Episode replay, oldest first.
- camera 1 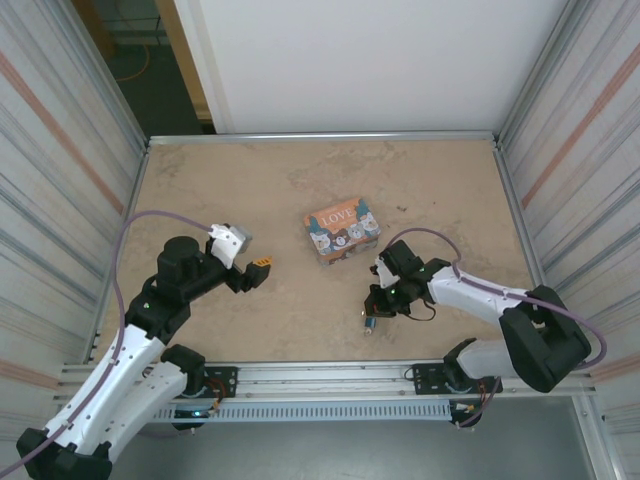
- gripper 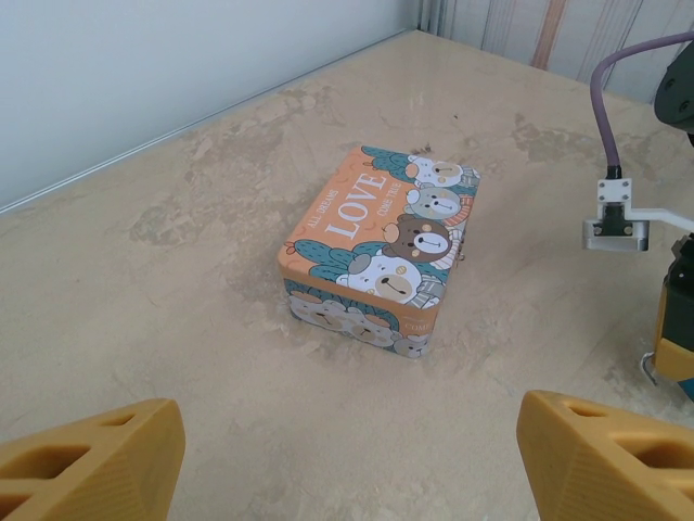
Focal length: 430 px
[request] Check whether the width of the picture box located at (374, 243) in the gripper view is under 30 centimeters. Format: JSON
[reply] {"answer": true}
